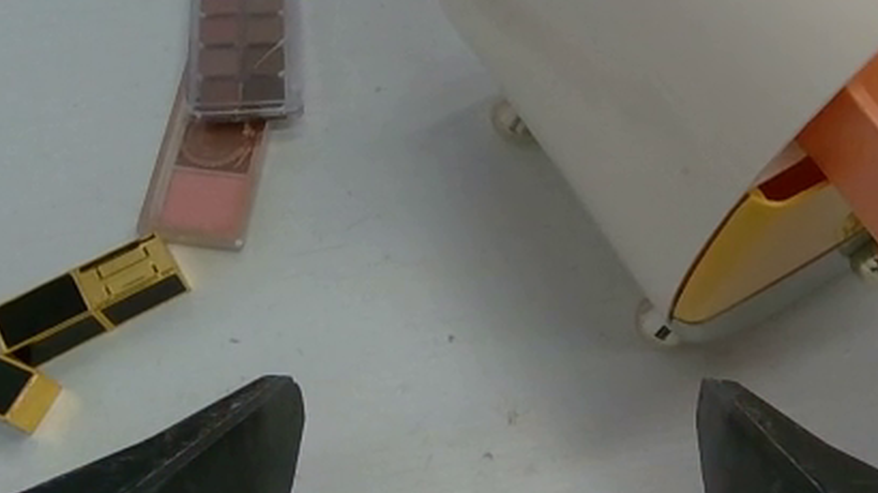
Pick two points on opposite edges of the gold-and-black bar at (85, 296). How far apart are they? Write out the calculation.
Actual size ≈ 2.7 cm
Edge pixels: (73, 271), (102, 331)
Apparent size = √((102 - 73)² + (331 - 271)²) = 67 px
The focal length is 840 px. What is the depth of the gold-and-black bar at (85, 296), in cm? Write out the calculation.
Depth = focal length × actual size / apparent size = 840 × 2.7 / 67 = 33.9 cm
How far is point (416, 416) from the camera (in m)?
0.362
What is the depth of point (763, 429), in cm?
11.4
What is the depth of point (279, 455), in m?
0.139
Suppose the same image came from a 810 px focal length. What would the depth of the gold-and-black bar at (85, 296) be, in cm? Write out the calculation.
Depth = focal length × actual size / apparent size = 810 × 2.7 / 67 = 32.6 cm
